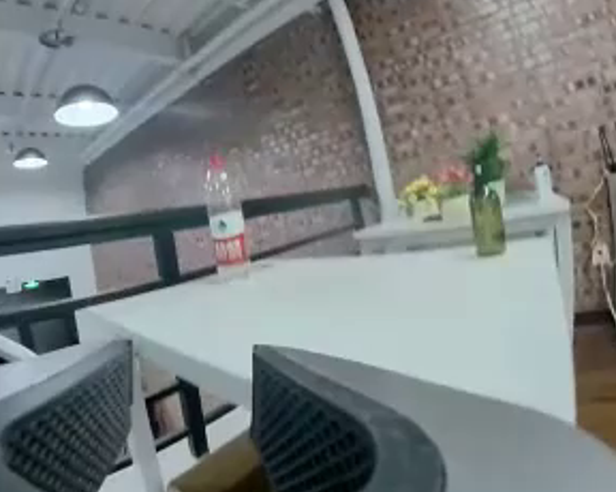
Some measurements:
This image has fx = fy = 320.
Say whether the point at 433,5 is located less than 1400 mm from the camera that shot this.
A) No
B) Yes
A)
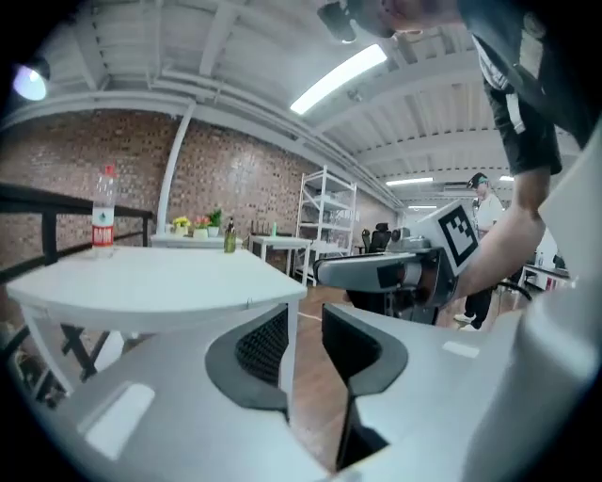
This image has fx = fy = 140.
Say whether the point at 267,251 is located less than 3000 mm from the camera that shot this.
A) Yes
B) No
A)
